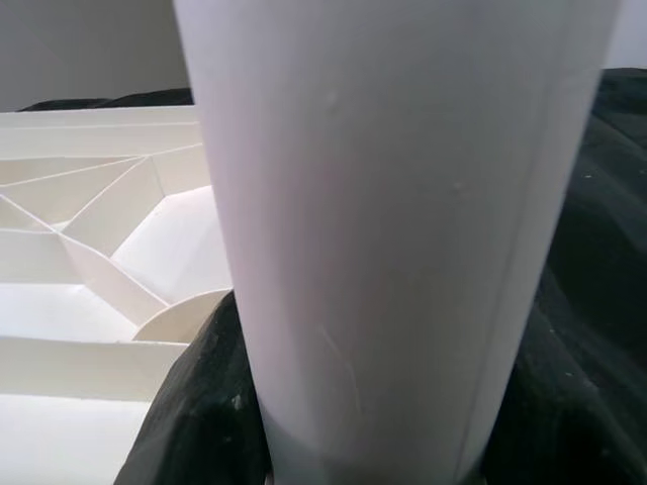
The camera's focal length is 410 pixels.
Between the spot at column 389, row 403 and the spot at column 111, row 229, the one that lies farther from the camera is the spot at column 111, row 229.
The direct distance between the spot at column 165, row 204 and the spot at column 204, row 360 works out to 23 cm.
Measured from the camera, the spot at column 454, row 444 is 6 cm away.
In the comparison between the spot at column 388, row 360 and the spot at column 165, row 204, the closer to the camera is the spot at column 388, row 360.
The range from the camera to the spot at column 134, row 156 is 29 cm.
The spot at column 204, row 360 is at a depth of 6 cm.
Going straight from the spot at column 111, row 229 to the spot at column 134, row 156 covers 8 cm.
